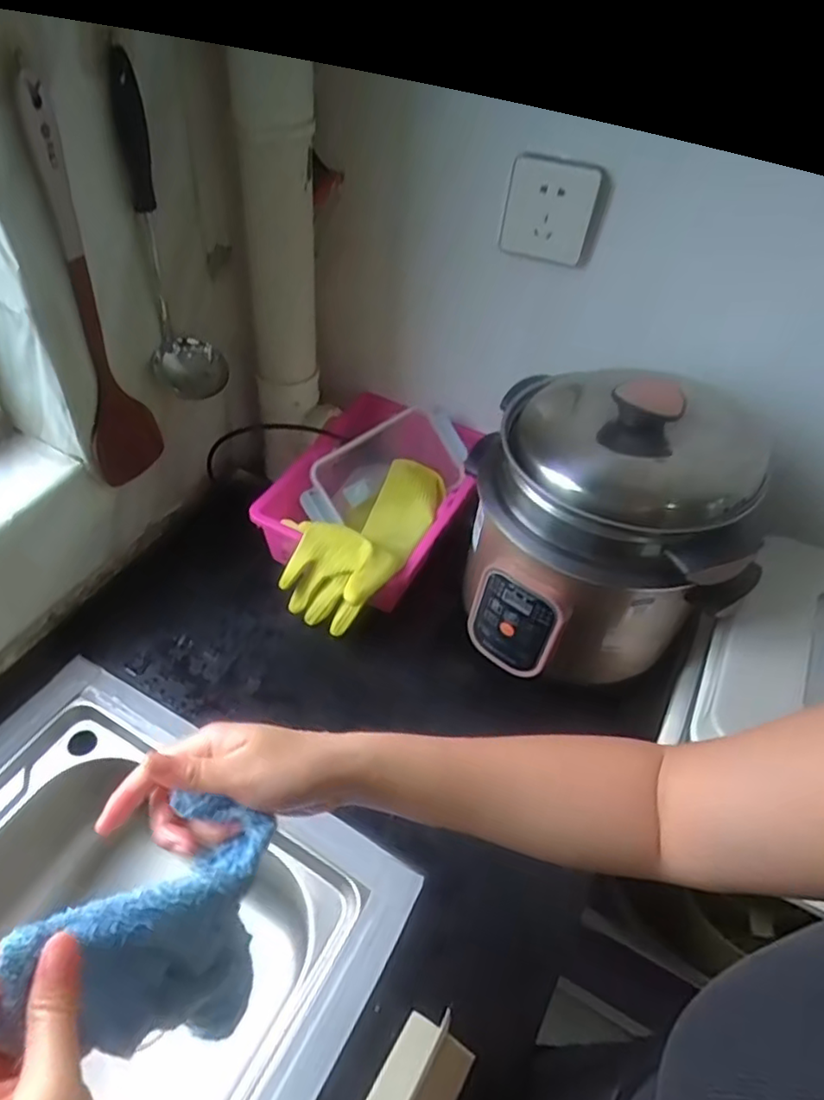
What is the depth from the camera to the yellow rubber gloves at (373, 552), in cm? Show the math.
Edges: (420, 463), (290, 613)
Physical span across the view ≈ 23.3 cm
Span in the image = √((420 - 290)² + (613 - 463)²) = 198 px
Focal length ≈ 660 px
Distance = focal length · physical span / span in the image = 660 · 23.3 / 198 = 77.7 cm
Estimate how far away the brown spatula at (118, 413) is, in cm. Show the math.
Edges: (15, 73), (147, 469)
Physical span across the view ≈ 39.0 cm
Span in the image = √((147 - 15)² + (469 - 73)²) = 417 px
Distance = focal length · physical span / span in the image = 660 · 39.0 / 417 = 61.7 cm
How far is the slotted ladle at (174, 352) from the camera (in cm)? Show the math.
Edges: (108, 46), (219, 395)
Physical span across the view ≈ 34.9 cm
Span in the image = √((219 - 108)² + (395 - 46)²) = 366 px
Distance = focal length · physical span / span in the image = 660 · 34.9 / 366 = 62.9 cm
